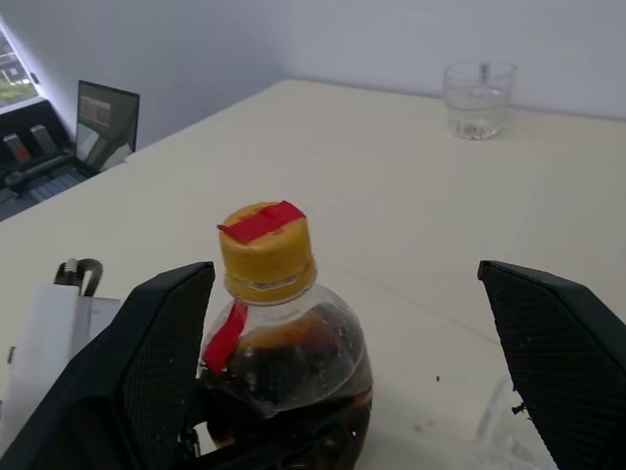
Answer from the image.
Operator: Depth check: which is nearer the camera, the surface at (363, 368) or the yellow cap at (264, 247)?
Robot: Pretty sure it's the yellow cap at (264, 247).
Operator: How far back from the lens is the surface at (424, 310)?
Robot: About 0.304 m.
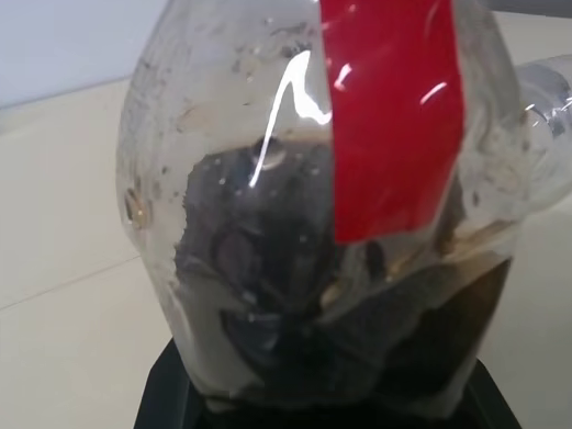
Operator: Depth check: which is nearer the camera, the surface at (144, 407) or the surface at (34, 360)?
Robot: Pretty sure it's the surface at (144, 407).
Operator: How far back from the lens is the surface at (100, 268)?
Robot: About 0.227 m.
